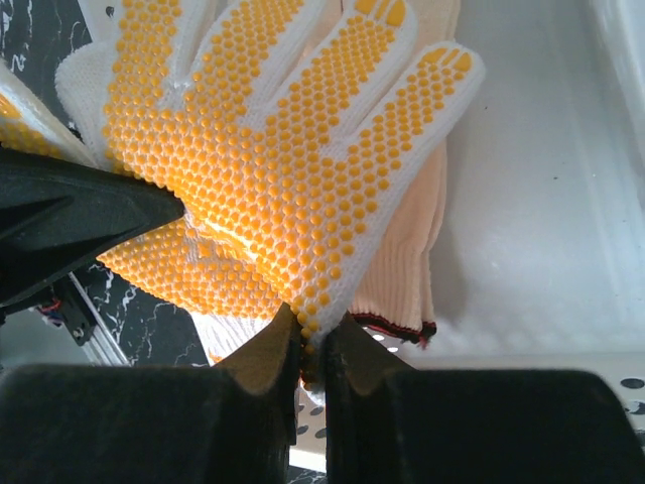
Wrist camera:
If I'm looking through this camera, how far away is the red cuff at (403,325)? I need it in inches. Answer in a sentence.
The distance between the lens and the red cuff at (403,325) is 8 inches.
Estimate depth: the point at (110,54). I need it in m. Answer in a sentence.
The point at (110,54) appears at a camera distance of 0.13 meters.
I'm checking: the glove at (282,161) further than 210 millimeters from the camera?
Nope.
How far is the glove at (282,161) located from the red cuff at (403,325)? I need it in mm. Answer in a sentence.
The distance from the glove at (282,161) to the red cuff at (403,325) is 129 millimeters.
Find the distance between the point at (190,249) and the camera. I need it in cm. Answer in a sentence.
In camera coordinates, the point at (190,249) has a depth of 15 centimeters.
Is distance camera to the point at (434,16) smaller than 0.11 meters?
Nope.
